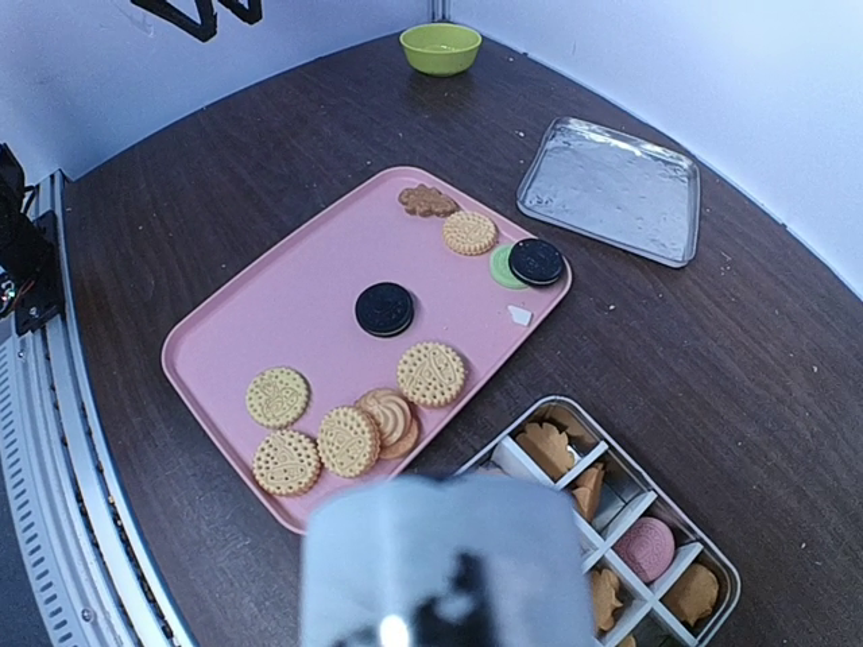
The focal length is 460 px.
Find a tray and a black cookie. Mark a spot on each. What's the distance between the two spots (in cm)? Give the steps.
Tray: at (283, 313), depth ≈ 36.4 cm
Black cookie: at (384, 303), depth ≈ 35.7 cm
Gap across the image ≈ 8.6 cm
Depth gap = 36.4 − 35.7 = 0.7 cm
Straight-line distance = √(gap across the image² + depth gap²) = √(8.6² + 0.7²) = 8.6 cm
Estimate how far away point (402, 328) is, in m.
0.349
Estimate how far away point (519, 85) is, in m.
0.574
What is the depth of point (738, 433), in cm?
30.7
